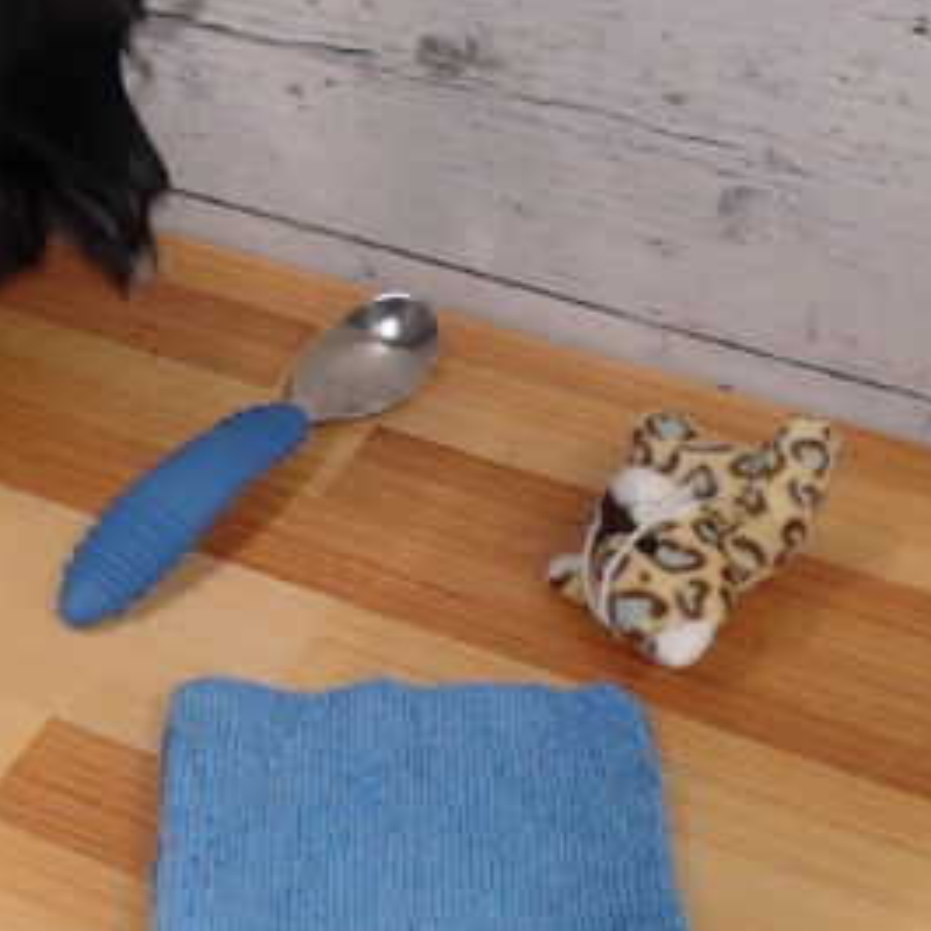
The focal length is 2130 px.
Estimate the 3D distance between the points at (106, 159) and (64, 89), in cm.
2.1
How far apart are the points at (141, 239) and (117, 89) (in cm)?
3.1
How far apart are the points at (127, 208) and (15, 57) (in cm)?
3.7
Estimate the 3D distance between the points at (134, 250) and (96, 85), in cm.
3.5
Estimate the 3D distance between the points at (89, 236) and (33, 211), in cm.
1.8
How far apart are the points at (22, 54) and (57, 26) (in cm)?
1.0
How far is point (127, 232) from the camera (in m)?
0.443
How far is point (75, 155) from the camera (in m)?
0.431
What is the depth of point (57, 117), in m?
0.436
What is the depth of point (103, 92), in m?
0.442
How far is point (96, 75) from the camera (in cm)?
44.4
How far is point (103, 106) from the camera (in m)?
0.440
